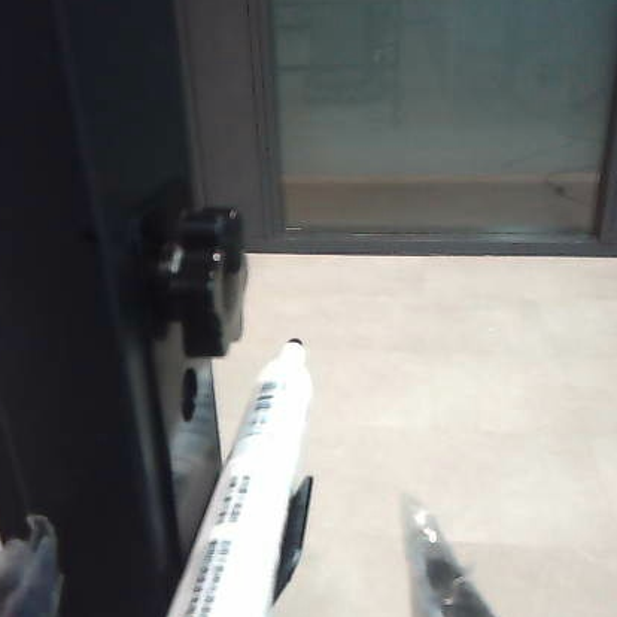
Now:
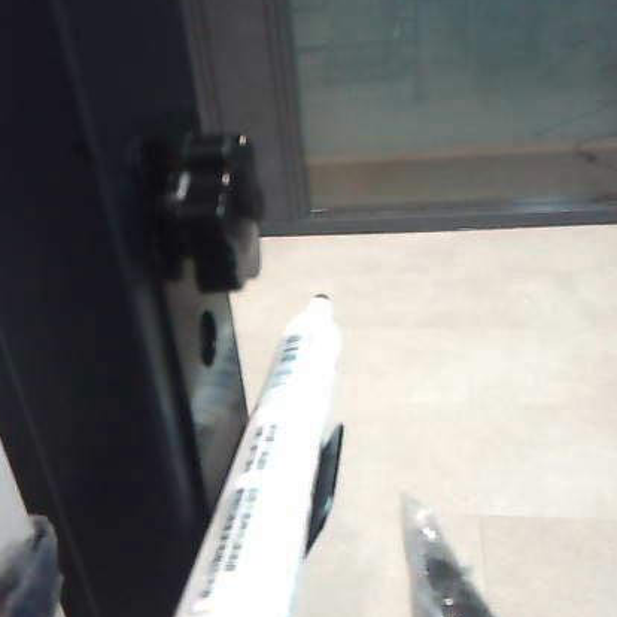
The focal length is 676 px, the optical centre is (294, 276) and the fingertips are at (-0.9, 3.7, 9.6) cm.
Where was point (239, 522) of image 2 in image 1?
[212, 574]
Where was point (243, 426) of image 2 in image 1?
[217, 475]
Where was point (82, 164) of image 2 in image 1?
[87, 249]
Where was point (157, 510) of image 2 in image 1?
[133, 559]
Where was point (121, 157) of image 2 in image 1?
[121, 234]
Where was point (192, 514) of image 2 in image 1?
[167, 563]
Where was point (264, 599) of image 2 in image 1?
out of view
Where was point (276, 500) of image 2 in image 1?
[247, 552]
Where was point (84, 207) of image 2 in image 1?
[84, 280]
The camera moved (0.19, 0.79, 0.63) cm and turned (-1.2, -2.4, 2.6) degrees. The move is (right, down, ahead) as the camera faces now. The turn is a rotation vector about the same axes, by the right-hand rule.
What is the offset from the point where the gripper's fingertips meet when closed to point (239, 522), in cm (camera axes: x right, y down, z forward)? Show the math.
Same point in image 1: (212, 574)
Lens distortion: small
With the camera's turn undone = (212, 574) rotated by (1.2, 2.4, -2.6) degrees = (254, 559)
Disparity in y = 559 - 522 = 37 px
Pixels from centre = 559 - 276 = 283 px
Depth = (focal length · move down - pixels from centre · move ahead) / disparity = (676 · 0.79 - 283 · 0.63) / 37 = (534.04 - 178.29) / 37 = 355.75 / 37 = 9.6 cm
Right of the camera = (x - centre x) · depth / focal length = (239 - 294) · 9.6 / 676 = -0.8 cm
Down from the camera = (y - centre y) · depth / focal length = (522 - 276) · 9.6 / 676 = 3.5 cm
Offset = (right, down, depth) - fingertips = (-0.8, 3.5, 9.6) - (-0.9, 3.7, 9.6) = (0.1, -0.2, 0.0) cm
Would the fingertips close on that exact spot? yes
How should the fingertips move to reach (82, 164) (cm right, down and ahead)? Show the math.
Same point in image 1: (87, 249)
Lens distortion: small
With the camera's turn undone = (87, 249) rotated by (1.2, 2.4, -2.6) degrees = (116, 244)
Disparity in y = 244 - 164 = 80 px
Pixels from centre = 244 - 276 = -32 px
Depth = (focal length · move down - pixels from centre · move ahead) / disparity = (676 · 0.79 - (-32) · 0.63) / 80 = (534.04 - (-20.16)) / 80 = 554.2 / 80 = 6.9 cm
Right of the camera = (x - centre x) · depth / focal length = (82 - 294) · 6.9 / 676 = -2.2 cm
Down from the camera = (y - centre y) · depth / focal length = (164 - 276) · 6.9 / 676 = -1.1 cm
Offset = (right, down, depth) - fingertips = (-2.2, -1.1, 6.9) - (-0.9, 3.7, 9.6) = (-1.3, -4.8, -2.7) cm
Would the fingertips close on that exact spot? no
